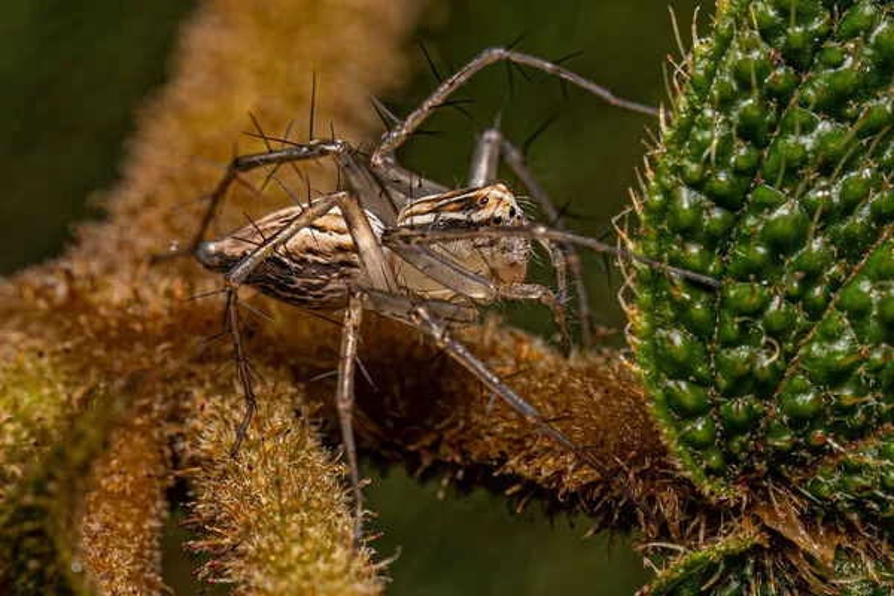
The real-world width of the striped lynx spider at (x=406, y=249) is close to 1.2 cm.
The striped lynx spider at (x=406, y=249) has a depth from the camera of 4.2 cm.
